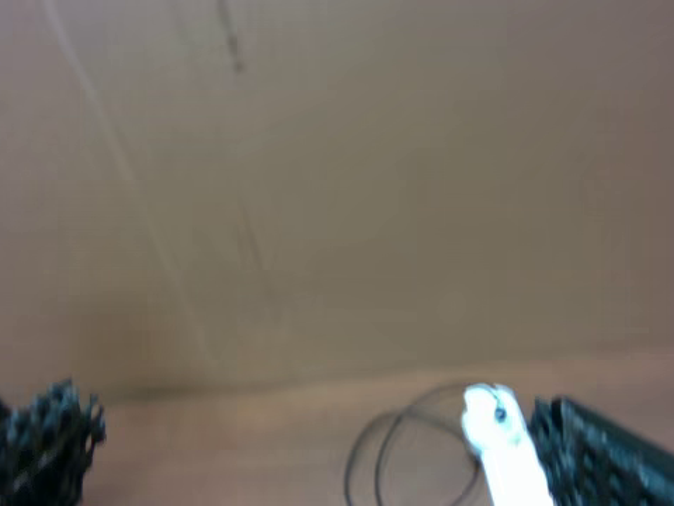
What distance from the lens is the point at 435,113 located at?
54.5cm

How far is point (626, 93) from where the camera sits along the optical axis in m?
0.528

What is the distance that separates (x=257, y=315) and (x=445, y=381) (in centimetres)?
31.7

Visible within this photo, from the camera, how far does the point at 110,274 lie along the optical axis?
0.694 metres

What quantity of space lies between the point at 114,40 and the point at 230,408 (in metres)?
0.578

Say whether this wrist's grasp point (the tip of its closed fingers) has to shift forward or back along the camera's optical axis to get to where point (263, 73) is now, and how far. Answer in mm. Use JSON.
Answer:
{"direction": "forward", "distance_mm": 431}

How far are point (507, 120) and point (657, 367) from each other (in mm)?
438

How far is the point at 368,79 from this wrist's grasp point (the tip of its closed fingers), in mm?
492

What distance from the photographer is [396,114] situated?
21.56 inches

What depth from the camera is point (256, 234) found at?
2.110ft

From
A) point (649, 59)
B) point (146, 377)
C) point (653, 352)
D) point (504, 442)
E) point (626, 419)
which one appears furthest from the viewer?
point (146, 377)

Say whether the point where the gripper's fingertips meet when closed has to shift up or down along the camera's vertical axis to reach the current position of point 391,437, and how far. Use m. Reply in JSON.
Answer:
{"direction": "down", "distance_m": 0.232}

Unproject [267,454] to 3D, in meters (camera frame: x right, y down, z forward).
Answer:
(-0.104, 0.301, 0.677)

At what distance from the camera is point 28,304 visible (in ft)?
2.425

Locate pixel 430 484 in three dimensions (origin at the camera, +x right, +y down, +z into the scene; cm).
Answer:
(12.0, 29.8, 59.1)

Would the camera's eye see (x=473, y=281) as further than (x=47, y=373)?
No

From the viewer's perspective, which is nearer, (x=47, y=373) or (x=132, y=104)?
(x=132, y=104)

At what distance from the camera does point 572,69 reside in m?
0.516

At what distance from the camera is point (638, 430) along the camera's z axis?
1.961 feet

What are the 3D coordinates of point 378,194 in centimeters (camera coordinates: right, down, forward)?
(5.4, -7.7, 60.5)

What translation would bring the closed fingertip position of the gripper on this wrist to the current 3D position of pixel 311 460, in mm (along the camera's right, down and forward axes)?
(-35, 264, 561)

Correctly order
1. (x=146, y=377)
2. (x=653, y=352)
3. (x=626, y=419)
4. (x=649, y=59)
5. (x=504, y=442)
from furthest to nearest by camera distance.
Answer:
(x=146, y=377)
(x=653, y=352)
(x=626, y=419)
(x=504, y=442)
(x=649, y=59)

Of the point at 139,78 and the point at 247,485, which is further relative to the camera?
the point at 247,485

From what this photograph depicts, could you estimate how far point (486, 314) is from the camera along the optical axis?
69.9 cm

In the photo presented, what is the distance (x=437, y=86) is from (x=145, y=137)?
1.204 ft

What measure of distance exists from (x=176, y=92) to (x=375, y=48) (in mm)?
242

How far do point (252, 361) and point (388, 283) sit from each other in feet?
0.913
